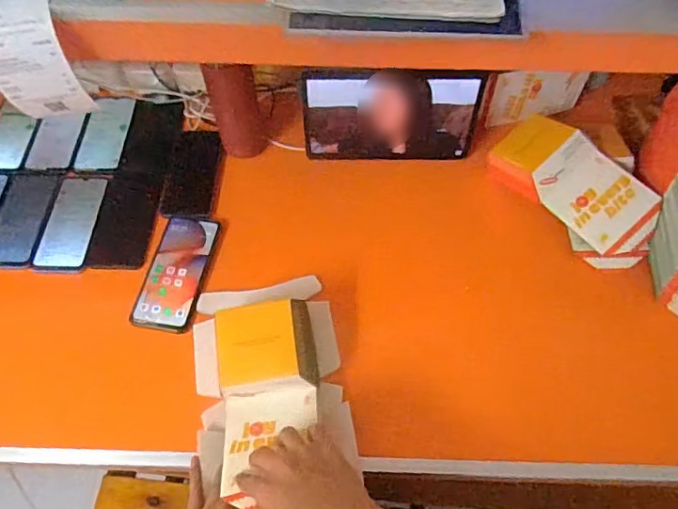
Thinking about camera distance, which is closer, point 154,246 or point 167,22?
point 167,22

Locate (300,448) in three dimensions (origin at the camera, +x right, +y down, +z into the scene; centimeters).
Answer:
(-3.7, 18.4, 50.0)

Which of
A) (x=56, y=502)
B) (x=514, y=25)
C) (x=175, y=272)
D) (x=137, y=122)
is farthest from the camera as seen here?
(x=56, y=502)

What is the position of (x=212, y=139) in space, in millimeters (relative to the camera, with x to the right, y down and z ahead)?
(-194, -177, 812)

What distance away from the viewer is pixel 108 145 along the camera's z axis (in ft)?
2.657

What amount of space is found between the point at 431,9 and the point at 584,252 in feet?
1.281

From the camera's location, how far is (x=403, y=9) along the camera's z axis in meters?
0.482

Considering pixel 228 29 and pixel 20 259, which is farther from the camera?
pixel 20 259

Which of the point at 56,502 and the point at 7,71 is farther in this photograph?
the point at 56,502

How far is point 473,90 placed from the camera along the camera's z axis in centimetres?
70.3

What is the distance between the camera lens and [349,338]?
0.913m

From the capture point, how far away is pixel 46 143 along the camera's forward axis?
813mm

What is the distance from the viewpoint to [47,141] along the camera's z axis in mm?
815

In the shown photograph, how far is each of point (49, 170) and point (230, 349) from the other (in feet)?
1.404

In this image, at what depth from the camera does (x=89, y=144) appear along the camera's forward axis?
81.2cm

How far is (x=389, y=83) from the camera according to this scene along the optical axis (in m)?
0.695

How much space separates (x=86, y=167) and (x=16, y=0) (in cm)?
33.6

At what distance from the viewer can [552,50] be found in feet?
1.595

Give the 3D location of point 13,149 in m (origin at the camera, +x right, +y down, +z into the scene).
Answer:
(-0.495, -0.160, 0.803)

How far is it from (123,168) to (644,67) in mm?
680

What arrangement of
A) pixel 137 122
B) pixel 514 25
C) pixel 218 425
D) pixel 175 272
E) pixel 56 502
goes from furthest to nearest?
1. pixel 56 502
2. pixel 137 122
3. pixel 175 272
4. pixel 218 425
5. pixel 514 25

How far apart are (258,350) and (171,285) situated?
181 mm

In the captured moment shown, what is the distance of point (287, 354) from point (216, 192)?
30.7 centimetres
